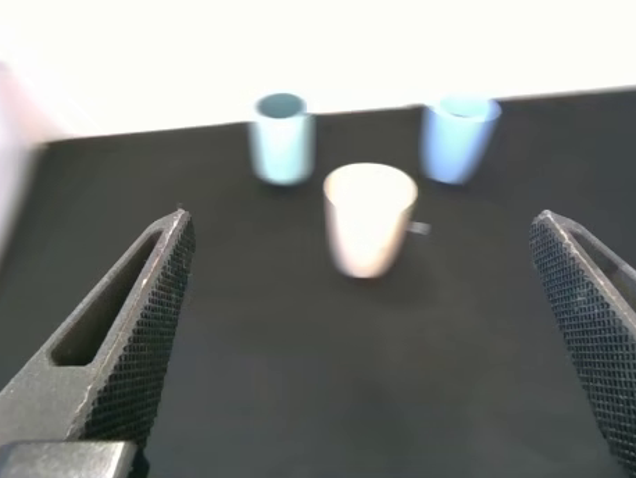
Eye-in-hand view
To grasp the cream cup at pixel (x=370, y=220), the gripper must open about 8.1 cm.
Measured along its longest side, the teal cup at pixel (x=283, y=136) is about 11.6 cm.
The real-world width of the teal cup at pixel (x=283, y=136) is close to 7.8 cm.
